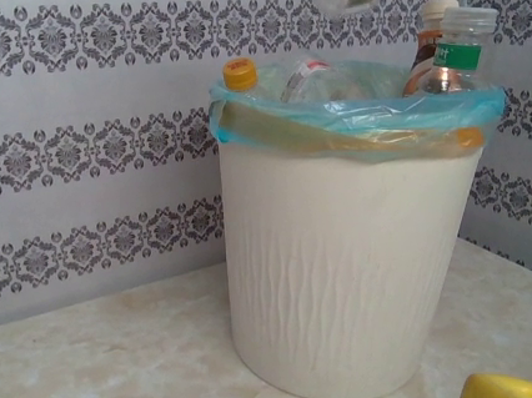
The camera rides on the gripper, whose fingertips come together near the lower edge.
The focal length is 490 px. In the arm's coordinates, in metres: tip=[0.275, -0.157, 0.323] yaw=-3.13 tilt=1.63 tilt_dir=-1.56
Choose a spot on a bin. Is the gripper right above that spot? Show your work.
Bin: at (344, 276)
Going straight down, the gripper lands: below the picture
Gap right in the picture: about 0.112 m
Gap up in the picture: about 0.300 m
Picture right, in the arm's axes = (cos(yaw), sin(yaw)) = (cos(-3.13), sin(-3.13)) = (-1.000, -0.012)
Picture up, in the arm's axes = (-sin(yaw), cos(yaw)) = (0.012, -1.000)
Move = gap right * picture right + gap up * picture up = 0.112 * (-1.000, -0.012) + 0.300 * (0.012, -1.000) = (-0.108, -0.301) m
Target = tip + move = (0.275, -0.157) + (-0.108, -0.301) = (0.167, -0.458) m
Distance to move = sqrt((-0.108)^2 + (-0.301)^2) = 0.320 m
Lined up (within 0.02 m)? 0.320 >= 0.02, so no
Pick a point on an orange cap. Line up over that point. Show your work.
Orange cap: at (242, 72)
Going straight down, the gripper lands: below the picture
Gap right in the picture: about 0.025 m
Gap up in the picture: about 0.388 m
Picture right, in the arm's axes = (cos(yaw), sin(yaw)) = (cos(-3.13), sin(-3.13)) = (-1.000, -0.012)
Picture up, in the arm's axes = (-sin(yaw), cos(yaw)) = (0.012, -1.000)
Move = gap right * picture right + gap up * picture up = 0.025 * (-1.000, -0.012) + 0.388 * (0.012, -1.000) = (-0.020, -0.388) m
Target = tip + move = (0.275, -0.157) + (-0.020, -0.388) = (0.255, -0.545) m
Distance to move = sqrt((-0.020)^2 + (-0.388)^2) = 0.389 m
Lined up before the move (within 0.02 m)? 0.389 >= 0.02, so no
